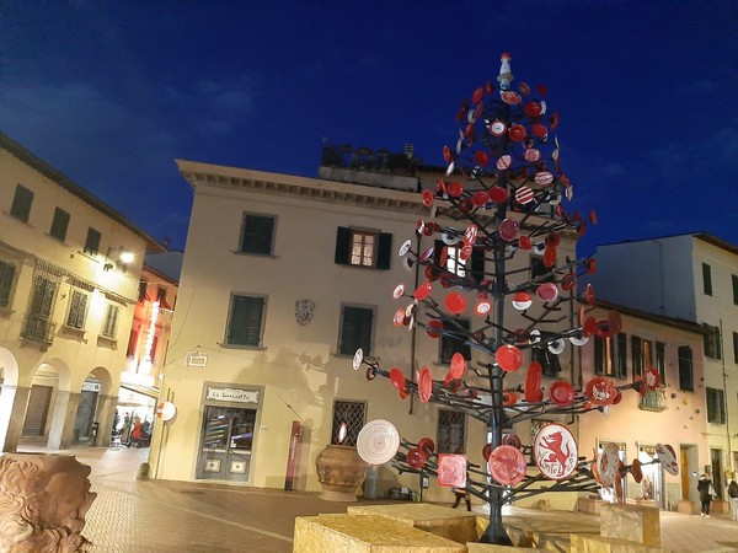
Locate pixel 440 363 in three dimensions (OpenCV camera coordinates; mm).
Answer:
(2488, 2999, 20344)

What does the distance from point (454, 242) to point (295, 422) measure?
1325 cm

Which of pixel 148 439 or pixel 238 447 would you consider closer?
pixel 238 447

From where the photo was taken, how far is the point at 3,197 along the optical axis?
20969 millimetres

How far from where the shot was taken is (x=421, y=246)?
2125 centimetres

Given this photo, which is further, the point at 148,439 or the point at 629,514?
the point at 148,439

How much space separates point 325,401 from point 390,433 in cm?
1390

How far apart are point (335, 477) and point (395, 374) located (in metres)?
12.6

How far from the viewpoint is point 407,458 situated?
5723mm

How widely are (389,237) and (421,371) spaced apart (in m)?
15.5

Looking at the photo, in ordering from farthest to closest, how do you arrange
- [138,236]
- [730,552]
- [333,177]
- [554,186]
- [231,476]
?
[138,236] → [333,177] → [231,476] → [554,186] → [730,552]

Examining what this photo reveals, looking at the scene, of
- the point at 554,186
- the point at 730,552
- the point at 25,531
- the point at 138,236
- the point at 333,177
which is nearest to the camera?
the point at 25,531

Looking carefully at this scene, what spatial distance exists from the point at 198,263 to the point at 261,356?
382cm

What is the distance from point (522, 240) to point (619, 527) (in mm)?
2858

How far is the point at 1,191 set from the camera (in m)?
20.9

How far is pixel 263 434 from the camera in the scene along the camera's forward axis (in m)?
19.0

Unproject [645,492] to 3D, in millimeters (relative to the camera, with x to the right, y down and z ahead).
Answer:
(11023, 8617, 23484)

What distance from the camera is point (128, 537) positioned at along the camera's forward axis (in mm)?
10062

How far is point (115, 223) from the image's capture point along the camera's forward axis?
27562mm

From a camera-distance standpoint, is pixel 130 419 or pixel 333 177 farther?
pixel 130 419

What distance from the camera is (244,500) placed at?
15.7m

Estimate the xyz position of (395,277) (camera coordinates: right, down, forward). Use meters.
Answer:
(0.93, 0.02, 20.73)

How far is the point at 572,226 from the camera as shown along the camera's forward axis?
677cm
